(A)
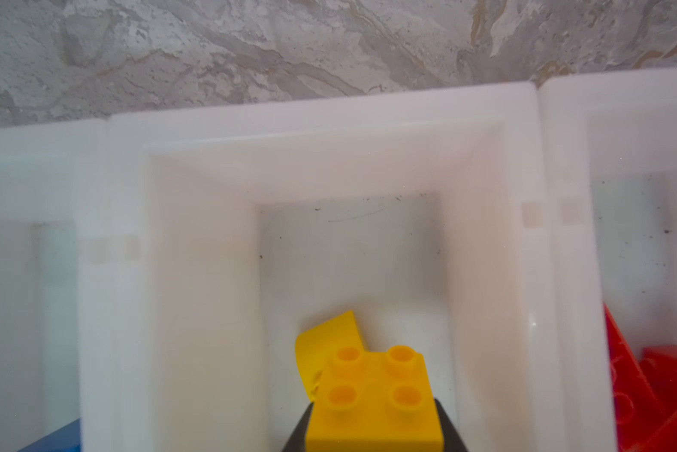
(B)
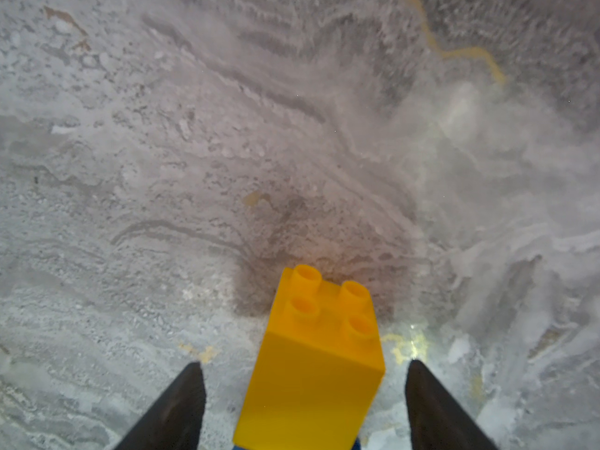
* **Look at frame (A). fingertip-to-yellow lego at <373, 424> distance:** 0.028 metres
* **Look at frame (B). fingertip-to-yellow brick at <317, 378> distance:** 0.017 metres
